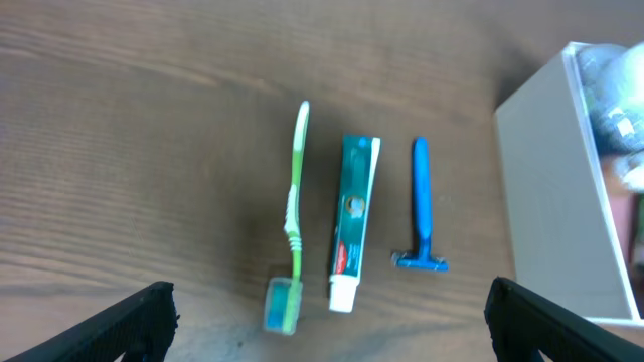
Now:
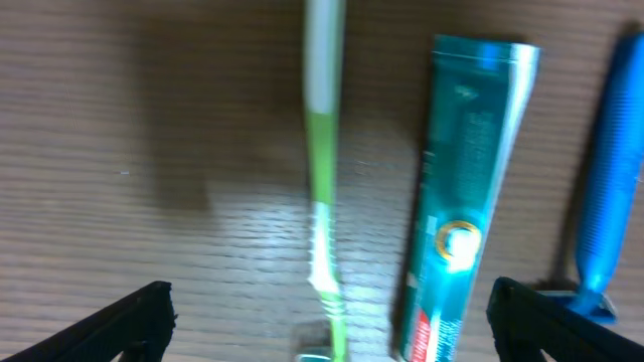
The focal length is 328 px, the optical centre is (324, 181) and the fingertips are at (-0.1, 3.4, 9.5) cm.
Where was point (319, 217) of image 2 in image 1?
[292, 190]
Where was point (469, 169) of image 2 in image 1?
[358, 175]
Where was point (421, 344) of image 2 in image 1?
[340, 259]
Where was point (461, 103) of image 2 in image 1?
[354, 154]
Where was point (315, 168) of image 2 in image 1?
[293, 170]
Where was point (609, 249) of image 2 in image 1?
[426, 217]
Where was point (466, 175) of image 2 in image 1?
[357, 177]
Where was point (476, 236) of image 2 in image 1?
[363, 203]
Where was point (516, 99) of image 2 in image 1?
[375, 154]
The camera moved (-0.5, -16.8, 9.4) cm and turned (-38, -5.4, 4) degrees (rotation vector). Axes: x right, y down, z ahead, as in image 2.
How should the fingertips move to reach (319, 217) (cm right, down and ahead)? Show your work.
In image 1: (292, 190)
Lens distortion: small
Without the rotation = (292, 190) rotated by (38, 5.4, -4) degrees = (312, -58)
Disparity in y = -58 - 217 = -275 px
Pixels from centre = -58 - 181 = -239 px
Depth = (focal length × move down - pixels from centre × move ahead) / disparity = (328 × (-16.8) - (-239) × 9.4) / (-275) = (-5510.4 - (-2246.6)) / (-275) = -3263.8 / (-275) = 11.9 cm
Right of the camera = (x - centre x) × depth / focal length = (319 - 324) × 11.9 / 328 = -0.2 cm
Down from the camera = (y - centre y) × depth / focal length = (217 - 181) × 11.9 / 328 = 1.3 cm
Offset = (right, down, depth) - fingertips = (-0.2, 1.3, 11.9) - (-0.1, 3.4, 9.5) = (-0.1, -2.1, 2.4) cm
Between the fingers? no
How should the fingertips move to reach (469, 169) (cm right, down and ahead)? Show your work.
In image 1: (358, 175)
Lens distortion: small
Without the rotation = (358, 175) rotated by (38, 5.4, -4) degrees = (396, -93)
Disparity in y = -93 - 169 = -262 px
Pixels from centre = -93 - 181 = -274 px
Depth = (focal length × move down - pixels from centre × move ahead) / disparity = (328 × (-16.8) - (-274) × 9.4) / (-262) = (-5510.4 - (-2575.6)) / (-262) = -2934.8 / (-262) = 11.2 cm
Right of the camera = (x - centre x) × depth / focal length = (469 - 324) × 11.2 / 328 = 5.0 cm
Down from the camera = (y - centre y) × depth / focal length = (169 - 181) × 11.2 / 328 = -0.4 cm
Offset = (right, down, depth) - fingertips = (5.0, -0.4, 11.2) - (-0.1, 3.4, 9.5) = (5.1, -3.8, 1.7) cm
Between the fingers? no
